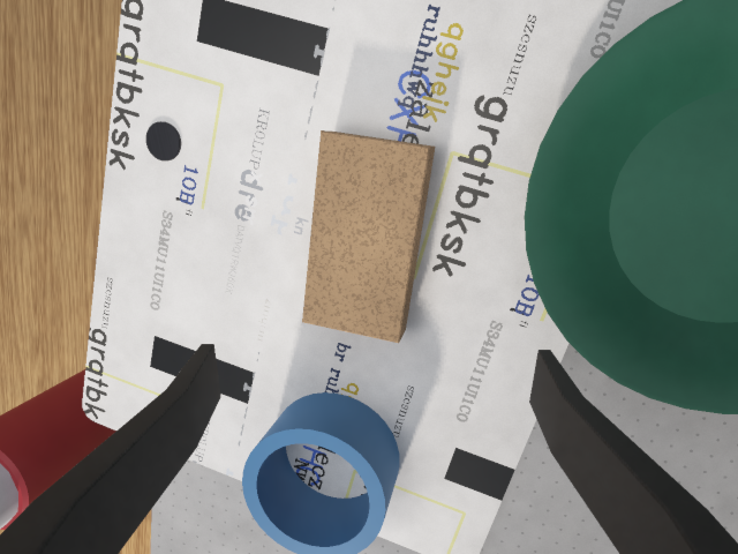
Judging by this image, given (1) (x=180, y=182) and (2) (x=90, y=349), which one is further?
(2) (x=90, y=349)

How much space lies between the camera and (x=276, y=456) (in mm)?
361

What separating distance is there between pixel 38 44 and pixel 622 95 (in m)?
1.261

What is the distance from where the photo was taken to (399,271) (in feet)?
0.968

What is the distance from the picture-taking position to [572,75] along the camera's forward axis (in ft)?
0.889

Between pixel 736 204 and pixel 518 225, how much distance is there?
113 mm

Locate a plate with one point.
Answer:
[717,207]

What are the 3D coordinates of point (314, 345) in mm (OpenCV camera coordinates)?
(-38, 47, 351)

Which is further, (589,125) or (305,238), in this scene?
(305,238)

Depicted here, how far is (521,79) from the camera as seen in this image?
27.7 cm

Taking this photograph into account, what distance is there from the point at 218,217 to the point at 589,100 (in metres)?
0.237

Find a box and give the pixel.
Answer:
(366, 233)

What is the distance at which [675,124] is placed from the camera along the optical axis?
0.857 ft

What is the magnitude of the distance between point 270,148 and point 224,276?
9.5 cm

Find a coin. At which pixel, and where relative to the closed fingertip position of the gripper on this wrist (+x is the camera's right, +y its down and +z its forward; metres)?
(163,141), offset (-0.138, -0.122, 0.168)

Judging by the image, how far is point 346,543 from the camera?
1.071 feet

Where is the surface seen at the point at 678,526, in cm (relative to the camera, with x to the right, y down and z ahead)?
(6.2, 5.0, 10.0)

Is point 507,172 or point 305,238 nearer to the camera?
point 507,172

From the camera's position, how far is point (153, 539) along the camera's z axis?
43.8 cm

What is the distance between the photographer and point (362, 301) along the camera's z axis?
305 millimetres
